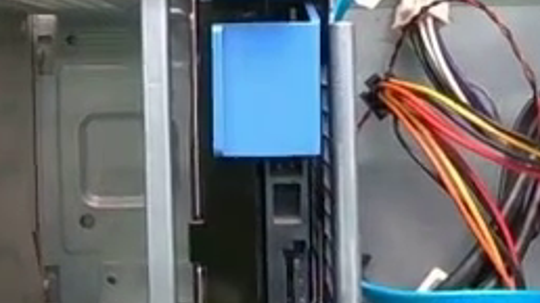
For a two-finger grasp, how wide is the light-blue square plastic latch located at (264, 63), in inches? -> Around 0.8 inches.
